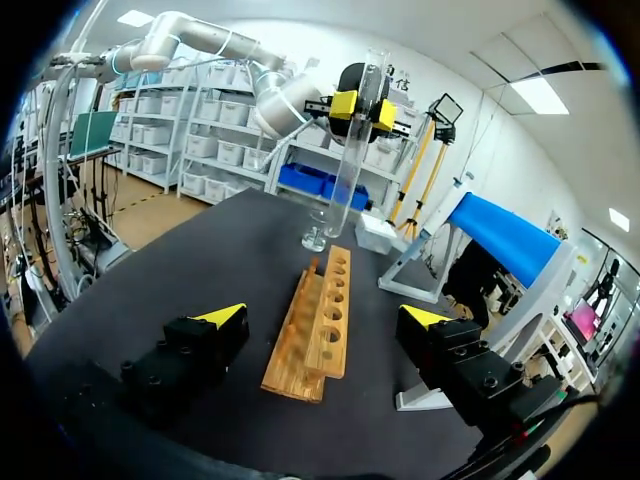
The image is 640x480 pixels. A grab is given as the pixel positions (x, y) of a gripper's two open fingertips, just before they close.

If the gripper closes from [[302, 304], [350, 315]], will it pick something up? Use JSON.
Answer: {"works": true}

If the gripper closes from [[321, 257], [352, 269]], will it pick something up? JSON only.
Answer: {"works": false, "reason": "off_balance"}

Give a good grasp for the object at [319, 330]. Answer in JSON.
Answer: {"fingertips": [[306, 292], [352, 301]]}

